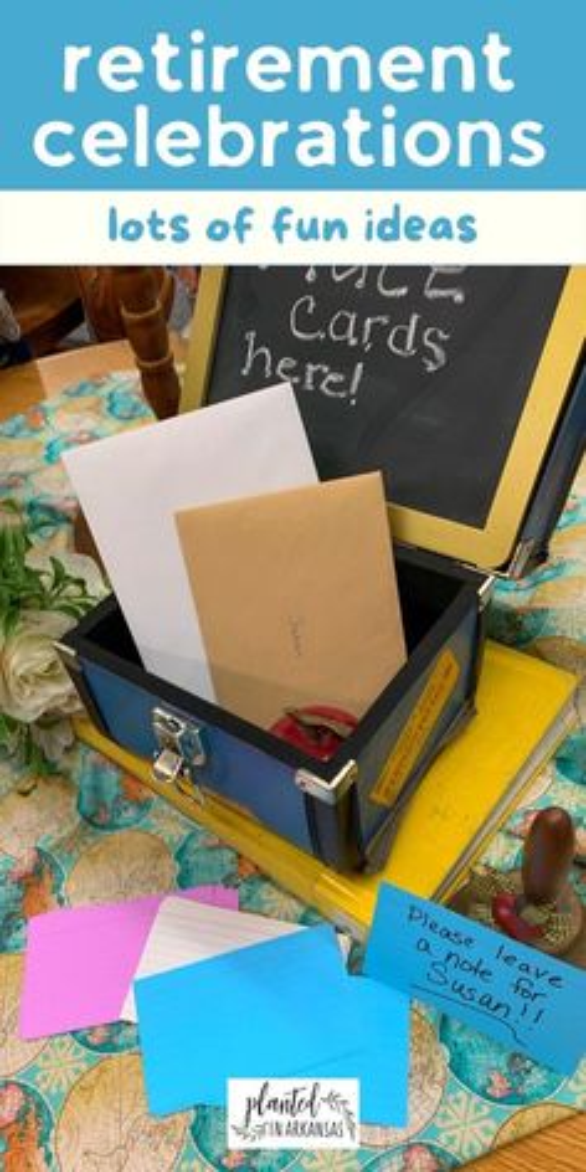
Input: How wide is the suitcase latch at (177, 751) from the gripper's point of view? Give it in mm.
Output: Best guess: 23 millimeters.
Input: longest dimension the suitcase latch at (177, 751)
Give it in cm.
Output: 4.3 centimeters end to end.
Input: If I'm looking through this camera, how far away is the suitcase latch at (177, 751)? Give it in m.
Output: Roughly 0.599 meters from the viewpoint.
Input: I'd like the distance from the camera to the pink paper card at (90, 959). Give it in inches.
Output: 24.0 inches, roughly.
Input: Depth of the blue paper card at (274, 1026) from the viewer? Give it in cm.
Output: Roughly 57.6 centimeters from the viewpoint.
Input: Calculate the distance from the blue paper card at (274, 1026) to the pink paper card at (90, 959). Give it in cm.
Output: ~9.8 centimeters
